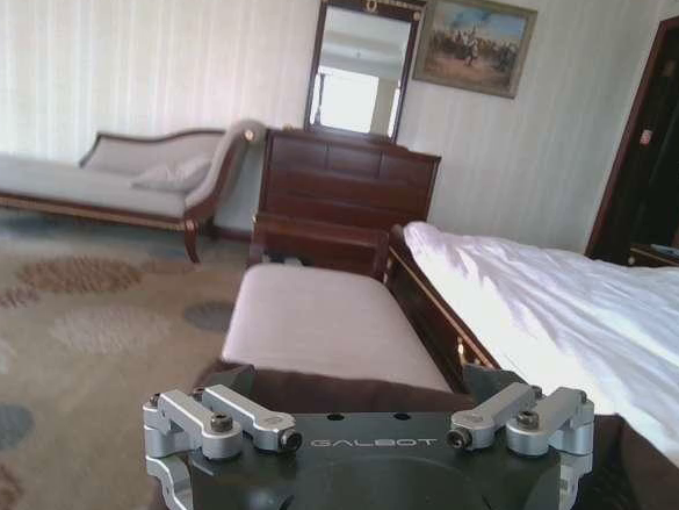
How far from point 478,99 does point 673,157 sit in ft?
5.058

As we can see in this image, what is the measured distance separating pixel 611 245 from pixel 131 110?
3.814m

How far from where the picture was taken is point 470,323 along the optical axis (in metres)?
0.958

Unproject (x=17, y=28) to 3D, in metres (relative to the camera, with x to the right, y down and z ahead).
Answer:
(-2.106, -1.483, 3.006)

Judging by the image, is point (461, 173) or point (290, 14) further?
point (461, 173)

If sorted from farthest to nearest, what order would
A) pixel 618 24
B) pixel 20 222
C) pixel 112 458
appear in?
pixel 618 24 → pixel 20 222 → pixel 112 458

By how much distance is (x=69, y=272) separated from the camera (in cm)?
232.1

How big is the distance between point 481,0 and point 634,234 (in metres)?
2.158

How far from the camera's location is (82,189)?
8.616 feet

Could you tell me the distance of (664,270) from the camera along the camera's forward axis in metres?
1.855

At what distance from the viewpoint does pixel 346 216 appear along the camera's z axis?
310.5cm

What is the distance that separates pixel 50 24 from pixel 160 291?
2.105 m

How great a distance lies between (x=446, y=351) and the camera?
3.715 ft

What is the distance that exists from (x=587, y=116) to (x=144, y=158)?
10.942 feet

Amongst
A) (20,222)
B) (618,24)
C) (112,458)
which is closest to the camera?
(112,458)

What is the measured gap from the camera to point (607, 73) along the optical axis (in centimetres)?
352.8

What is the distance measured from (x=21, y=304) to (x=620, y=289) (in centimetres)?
219.5

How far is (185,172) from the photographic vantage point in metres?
2.764

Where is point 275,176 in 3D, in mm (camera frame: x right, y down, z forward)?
(-414, -512, 2992)

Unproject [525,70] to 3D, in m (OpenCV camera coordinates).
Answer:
(1.389, -1.381, 3.463)

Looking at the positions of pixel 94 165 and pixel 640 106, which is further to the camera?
pixel 640 106

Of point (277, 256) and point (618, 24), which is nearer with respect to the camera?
point (277, 256)

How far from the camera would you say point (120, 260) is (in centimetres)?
262.9
